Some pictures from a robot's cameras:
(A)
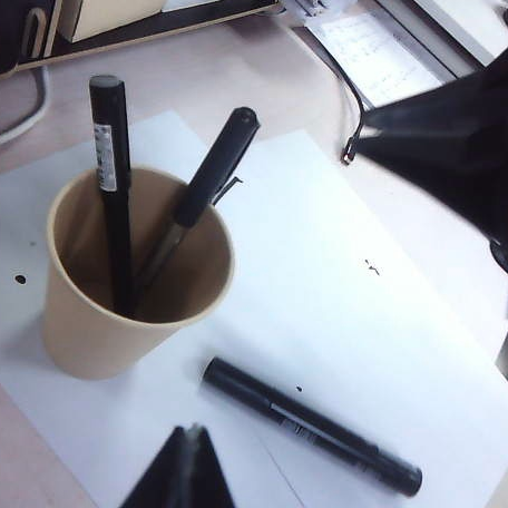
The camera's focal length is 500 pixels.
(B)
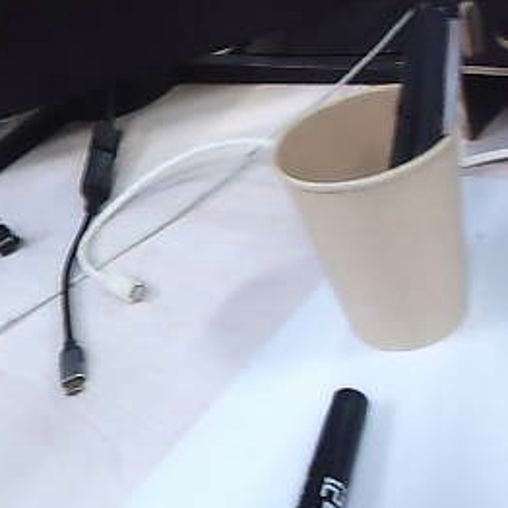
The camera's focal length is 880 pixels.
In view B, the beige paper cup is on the right.
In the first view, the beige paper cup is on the left.
